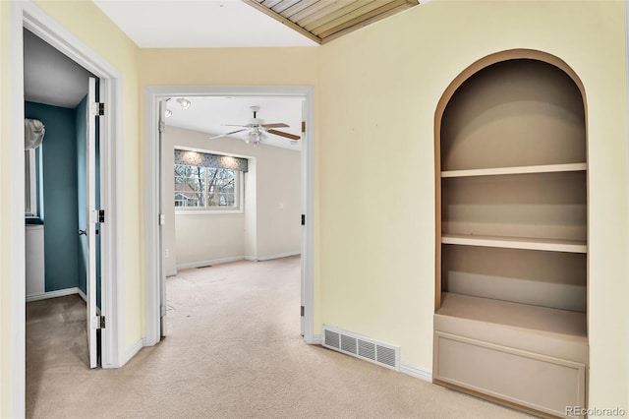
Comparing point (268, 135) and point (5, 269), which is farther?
point (268, 135)

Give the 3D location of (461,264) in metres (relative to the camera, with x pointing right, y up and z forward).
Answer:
(1.02, -0.38, 2.20)

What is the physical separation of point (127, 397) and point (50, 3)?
2.22m

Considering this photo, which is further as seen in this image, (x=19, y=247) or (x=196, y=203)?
(x=196, y=203)

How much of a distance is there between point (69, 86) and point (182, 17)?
2094 mm

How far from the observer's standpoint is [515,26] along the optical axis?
1.74 meters

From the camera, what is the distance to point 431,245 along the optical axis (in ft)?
6.66

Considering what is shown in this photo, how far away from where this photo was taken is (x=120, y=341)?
224 cm

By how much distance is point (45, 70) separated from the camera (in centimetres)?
293

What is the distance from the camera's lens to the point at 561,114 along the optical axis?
1833 mm

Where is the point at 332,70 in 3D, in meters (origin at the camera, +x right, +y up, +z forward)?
(0.14, 1.08, 2.46)

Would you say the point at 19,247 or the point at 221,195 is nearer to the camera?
the point at 19,247

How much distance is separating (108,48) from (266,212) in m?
4.70

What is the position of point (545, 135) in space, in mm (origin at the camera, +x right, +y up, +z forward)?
(1375, 441, 1877)

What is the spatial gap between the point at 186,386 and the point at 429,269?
5.65 feet

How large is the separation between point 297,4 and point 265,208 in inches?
193

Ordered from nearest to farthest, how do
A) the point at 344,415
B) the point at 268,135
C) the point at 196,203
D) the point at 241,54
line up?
the point at 344,415 < the point at 241,54 < the point at 268,135 < the point at 196,203

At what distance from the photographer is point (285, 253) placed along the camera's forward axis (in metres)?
7.07

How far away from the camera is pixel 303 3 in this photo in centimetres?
201

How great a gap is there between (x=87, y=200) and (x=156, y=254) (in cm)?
64

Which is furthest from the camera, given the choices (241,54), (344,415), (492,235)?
(241,54)

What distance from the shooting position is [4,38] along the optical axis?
1327 millimetres

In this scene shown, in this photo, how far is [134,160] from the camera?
2457mm
